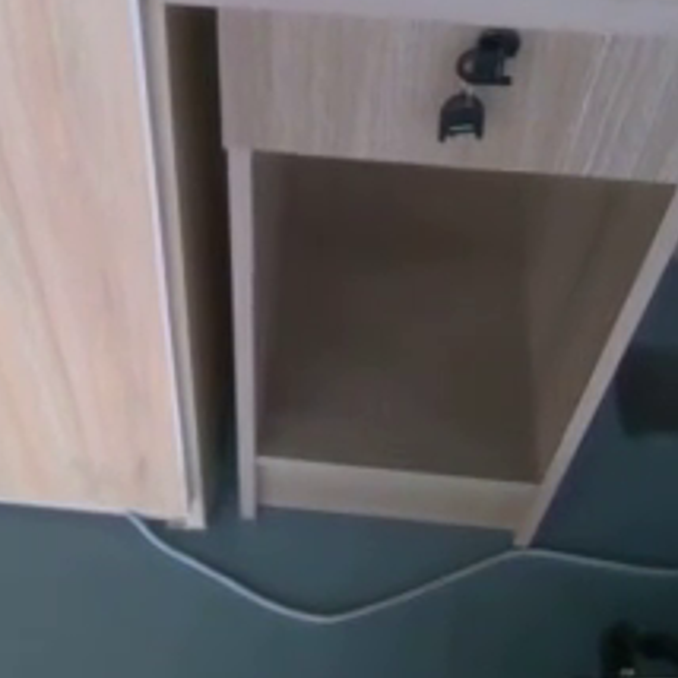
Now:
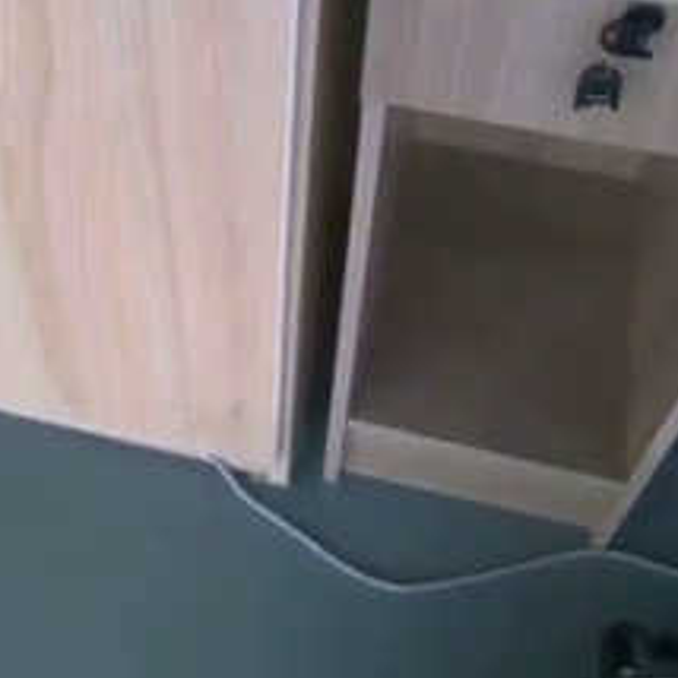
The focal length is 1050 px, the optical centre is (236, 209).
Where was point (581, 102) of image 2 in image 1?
[446, 133]
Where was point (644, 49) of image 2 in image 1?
[503, 75]
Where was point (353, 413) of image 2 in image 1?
[261, 451]
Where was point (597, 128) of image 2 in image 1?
[465, 155]
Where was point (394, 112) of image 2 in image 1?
[260, 157]
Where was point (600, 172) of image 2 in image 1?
[482, 172]
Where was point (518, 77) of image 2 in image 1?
[380, 113]
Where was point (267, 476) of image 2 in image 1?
[183, 522]
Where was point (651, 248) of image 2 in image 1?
[539, 246]
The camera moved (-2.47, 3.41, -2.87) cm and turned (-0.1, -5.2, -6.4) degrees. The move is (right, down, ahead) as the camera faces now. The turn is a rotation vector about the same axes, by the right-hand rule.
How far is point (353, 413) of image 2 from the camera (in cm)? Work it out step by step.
Match in image 1: (261, 451)
Lens distortion: small
With the camera's turn undone = (261, 451) rotated by (0.1, 5.2, 6.4) degrees = (329, 457)
Disparity in y = 457 - 413 = 44 px
Pixels from centre = 457 - 209 = 248 px
Depth = (focal length * move down - pixels from centre * move ahead) / disparity = (1050 * 3.41 - 248 * (-2.87)) / 44 = (3580.5 - (-711.76)) / 44 = 4292.26 / 44 = 97.6 cm
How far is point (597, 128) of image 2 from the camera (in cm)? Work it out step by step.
Match in image 1: (465, 155)
Lens distortion: small
With the camera's turn undone = (465, 155) rotated by (0.1, 5.2, 6.4) degrees = (572, 184)
Disparity in y = 184 - 128 = 56 px
Pixels from centre = 184 - 209 = -25 px
Depth = (focal length * move down - pixels from centre * move ahead) / disparity = (1050 * 3.41 - (-25) * (-2.87)) / 56 = (3580.5 - 71.75) / 56 = 3508.75 / 56 = 62.7 cm
